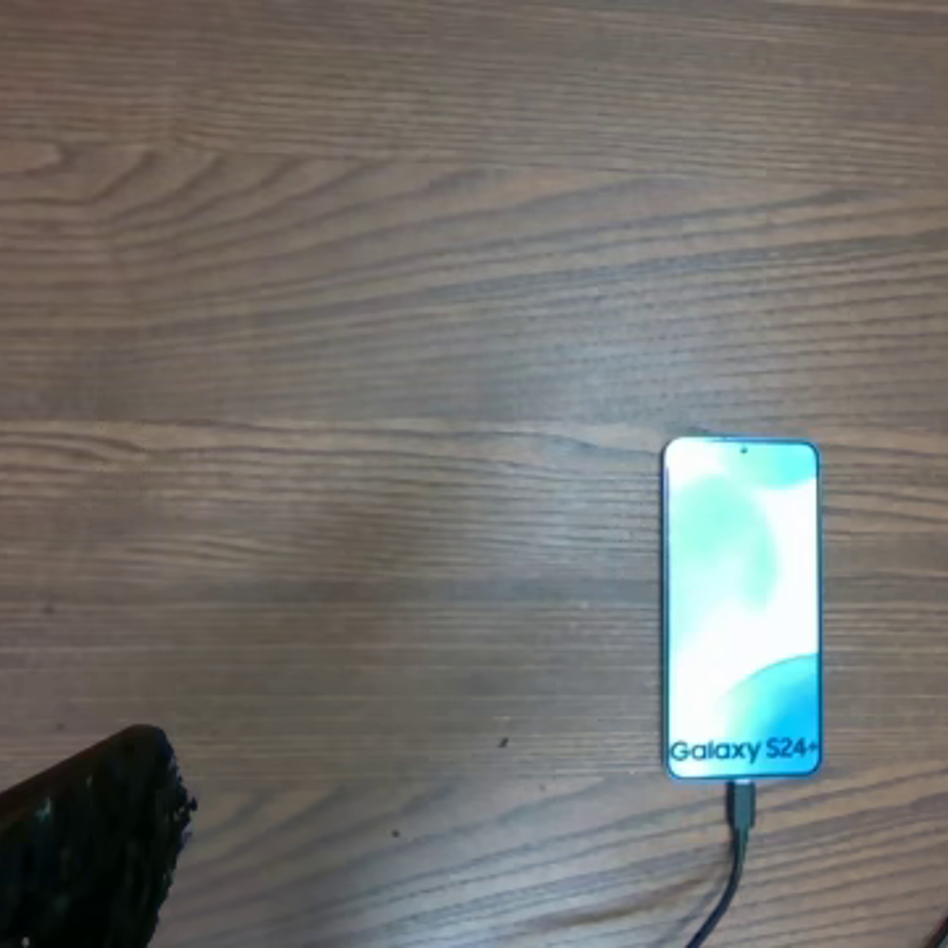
End to end, the phone @ (741, 483) spans about 0.157 meters.
The width of the phone @ (741, 483) is 0.074 meters.
